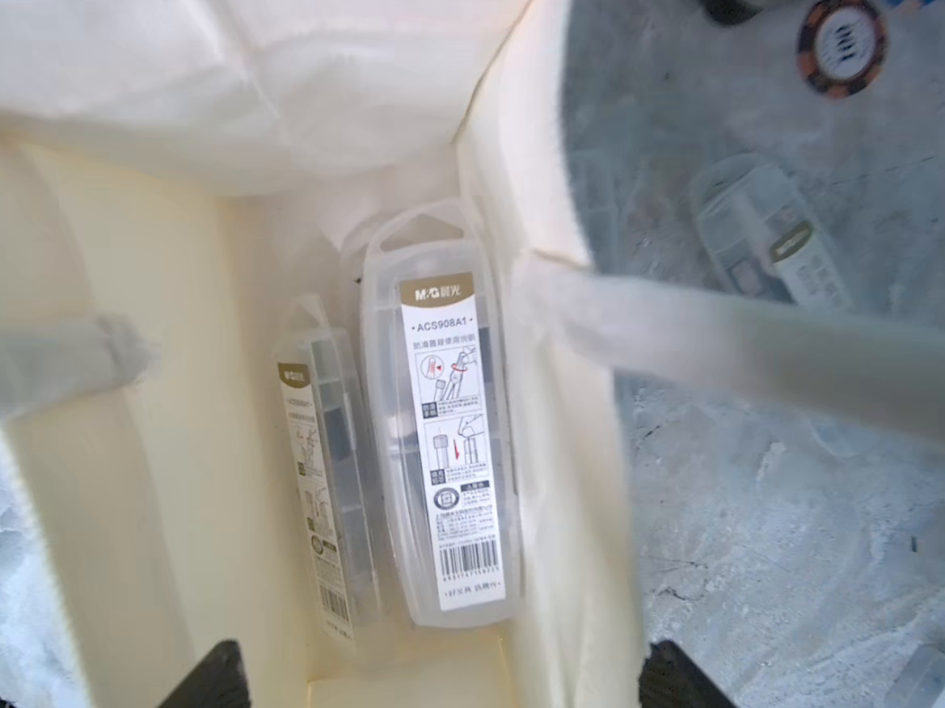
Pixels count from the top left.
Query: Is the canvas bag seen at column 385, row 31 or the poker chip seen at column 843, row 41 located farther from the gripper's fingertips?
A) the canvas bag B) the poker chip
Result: B)
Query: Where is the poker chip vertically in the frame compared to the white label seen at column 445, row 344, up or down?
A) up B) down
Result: A)
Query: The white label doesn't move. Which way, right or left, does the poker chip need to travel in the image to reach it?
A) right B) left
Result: B)
